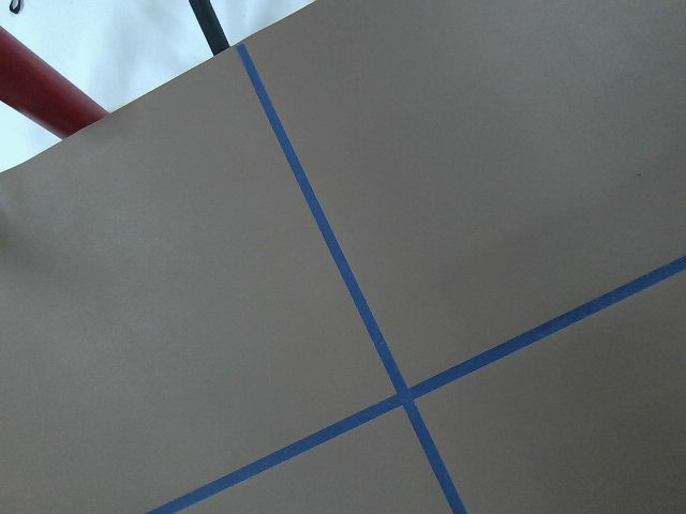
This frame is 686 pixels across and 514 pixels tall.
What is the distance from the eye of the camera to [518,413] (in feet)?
1.28

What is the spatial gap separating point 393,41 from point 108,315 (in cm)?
38.4

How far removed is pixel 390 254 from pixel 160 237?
0.23 metres

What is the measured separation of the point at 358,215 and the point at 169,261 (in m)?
0.19

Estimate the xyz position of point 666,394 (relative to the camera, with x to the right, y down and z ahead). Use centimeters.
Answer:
(24.4, 10.2, 37.5)

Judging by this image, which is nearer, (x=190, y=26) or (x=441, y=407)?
(x=441, y=407)

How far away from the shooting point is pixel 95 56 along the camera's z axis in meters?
0.69

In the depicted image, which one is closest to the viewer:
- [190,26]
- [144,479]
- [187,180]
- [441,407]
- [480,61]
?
[441,407]

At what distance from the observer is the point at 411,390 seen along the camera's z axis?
41.1cm

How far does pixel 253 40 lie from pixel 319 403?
14.66 inches

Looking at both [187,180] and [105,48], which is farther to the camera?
[105,48]

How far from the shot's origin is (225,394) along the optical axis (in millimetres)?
440

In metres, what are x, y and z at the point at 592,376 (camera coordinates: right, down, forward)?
(0.193, 0.091, 0.388)

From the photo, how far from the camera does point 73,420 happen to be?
18.17 inches

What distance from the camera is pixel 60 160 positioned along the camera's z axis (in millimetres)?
533

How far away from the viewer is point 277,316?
0.45 metres

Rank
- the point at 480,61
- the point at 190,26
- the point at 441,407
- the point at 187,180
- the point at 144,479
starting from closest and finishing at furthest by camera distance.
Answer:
the point at 441,407
the point at 144,479
the point at 480,61
the point at 187,180
the point at 190,26

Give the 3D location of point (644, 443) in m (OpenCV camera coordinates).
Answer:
(0.225, 0.138, 0.370)

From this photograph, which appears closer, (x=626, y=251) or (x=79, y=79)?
(x=626, y=251)

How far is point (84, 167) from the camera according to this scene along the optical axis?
0.53 meters

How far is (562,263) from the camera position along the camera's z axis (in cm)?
41.1

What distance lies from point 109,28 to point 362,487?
26.60 inches

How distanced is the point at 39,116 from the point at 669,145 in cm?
63.3
